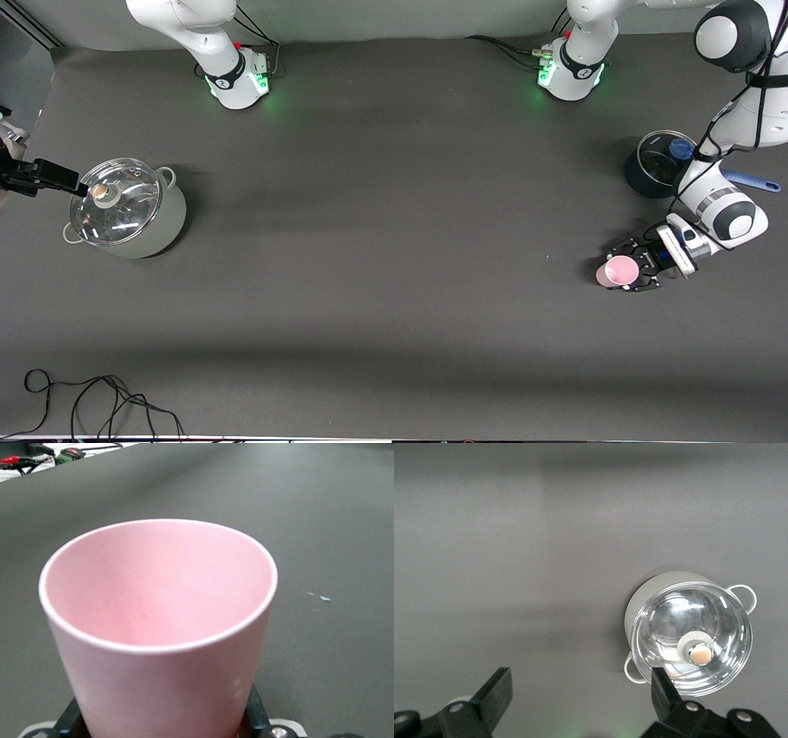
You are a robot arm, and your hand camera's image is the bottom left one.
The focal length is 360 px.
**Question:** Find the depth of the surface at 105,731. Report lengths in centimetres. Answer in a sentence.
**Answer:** The range from the camera to the surface at 105,731 is 10.8 centimetres.

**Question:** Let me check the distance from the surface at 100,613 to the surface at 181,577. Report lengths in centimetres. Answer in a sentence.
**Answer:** The direct distance between the surface at 100,613 and the surface at 181,577 works out to 3.5 centimetres.

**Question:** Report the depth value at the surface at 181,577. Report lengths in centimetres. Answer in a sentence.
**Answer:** The surface at 181,577 has a depth from the camera of 14.5 centimetres.

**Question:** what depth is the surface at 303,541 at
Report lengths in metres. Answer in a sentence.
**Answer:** The surface at 303,541 has a depth from the camera of 0.344 metres.

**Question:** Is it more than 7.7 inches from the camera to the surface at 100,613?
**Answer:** no

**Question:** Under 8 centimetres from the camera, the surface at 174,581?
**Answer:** no

